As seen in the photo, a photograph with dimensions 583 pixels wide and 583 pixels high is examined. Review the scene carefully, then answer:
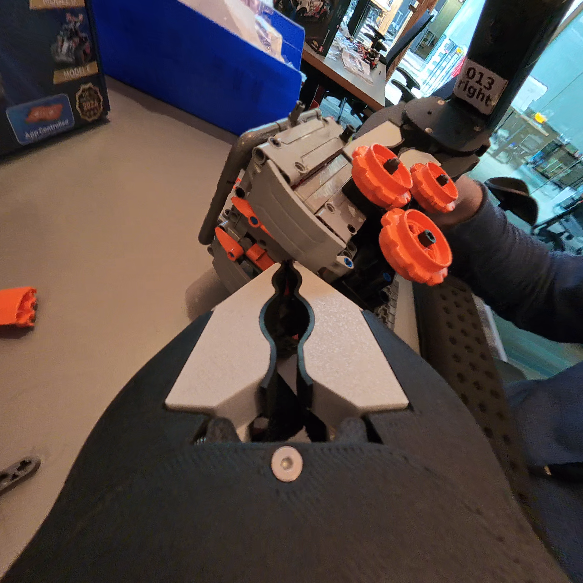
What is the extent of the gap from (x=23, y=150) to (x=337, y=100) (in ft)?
11.55

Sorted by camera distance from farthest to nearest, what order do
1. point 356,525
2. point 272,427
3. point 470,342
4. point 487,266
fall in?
point 487,266 → point 470,342 → point 272,427 → point 356,525

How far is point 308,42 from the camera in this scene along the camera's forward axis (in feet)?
4.06

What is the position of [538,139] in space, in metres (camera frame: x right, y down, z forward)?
(3.553, -2.190, 3.655)

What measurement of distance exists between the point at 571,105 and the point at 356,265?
5302 millimetres

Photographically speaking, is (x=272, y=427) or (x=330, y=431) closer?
(x=330, y=431)

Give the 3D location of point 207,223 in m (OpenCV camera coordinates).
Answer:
(-0.052, -0.041, 0.153)

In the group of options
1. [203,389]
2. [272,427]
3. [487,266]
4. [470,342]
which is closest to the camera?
[203,389]

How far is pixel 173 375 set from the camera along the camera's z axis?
2.78 inches

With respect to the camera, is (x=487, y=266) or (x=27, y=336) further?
(x=487, y=266)

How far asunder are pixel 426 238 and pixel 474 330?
0.885ft

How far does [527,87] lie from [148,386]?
5.98m

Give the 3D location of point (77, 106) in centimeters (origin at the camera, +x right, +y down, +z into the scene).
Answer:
(-19.3, -16.6, 22.2)

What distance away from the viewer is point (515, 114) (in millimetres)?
3995

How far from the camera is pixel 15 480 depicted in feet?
0.38

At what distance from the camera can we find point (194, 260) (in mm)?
221

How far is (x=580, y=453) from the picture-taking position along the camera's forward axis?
0.25 metres

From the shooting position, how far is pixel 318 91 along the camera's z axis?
215.4 centimetres

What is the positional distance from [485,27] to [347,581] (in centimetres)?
27.8

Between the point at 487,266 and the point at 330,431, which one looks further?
the point at 487,266

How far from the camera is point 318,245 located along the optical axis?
0.12 metres

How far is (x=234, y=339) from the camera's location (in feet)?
0.27

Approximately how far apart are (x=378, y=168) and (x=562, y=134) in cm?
537.1
